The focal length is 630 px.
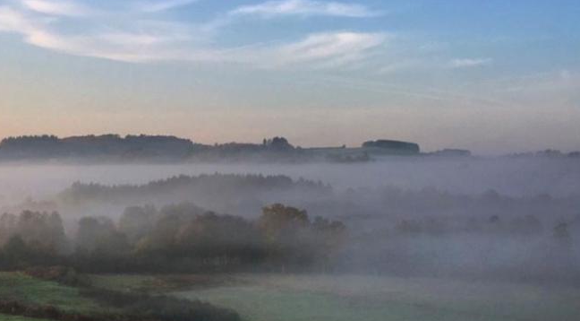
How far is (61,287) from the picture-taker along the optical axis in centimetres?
7304

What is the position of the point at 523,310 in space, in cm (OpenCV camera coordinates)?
(2782, 1852, 8271)

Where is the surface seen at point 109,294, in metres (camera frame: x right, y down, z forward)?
(-20.93, 15.66, 70.91)

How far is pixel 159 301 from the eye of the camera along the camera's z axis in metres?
70.5

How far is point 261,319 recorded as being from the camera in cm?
6868

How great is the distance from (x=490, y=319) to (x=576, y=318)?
33.1 feet

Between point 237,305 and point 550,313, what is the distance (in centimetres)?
3707

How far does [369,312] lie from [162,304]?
953 inches

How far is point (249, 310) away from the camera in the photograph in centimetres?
7402

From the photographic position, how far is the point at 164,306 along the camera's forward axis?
68613mm

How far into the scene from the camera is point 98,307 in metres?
64.3

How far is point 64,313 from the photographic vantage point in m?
51.0

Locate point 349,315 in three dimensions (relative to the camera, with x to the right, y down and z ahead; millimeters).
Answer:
(6464, 17617, 73346)

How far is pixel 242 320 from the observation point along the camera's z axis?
67811 mm

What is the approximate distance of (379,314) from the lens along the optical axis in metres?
75.2
